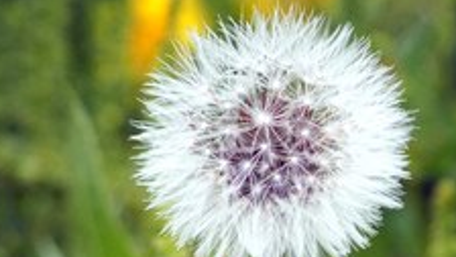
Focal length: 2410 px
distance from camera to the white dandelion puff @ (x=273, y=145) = 14.4 inches.
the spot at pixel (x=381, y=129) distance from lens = 14.6 inches.
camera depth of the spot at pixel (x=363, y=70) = 15.0 inches.
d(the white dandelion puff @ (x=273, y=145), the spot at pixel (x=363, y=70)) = 0.9 inches.
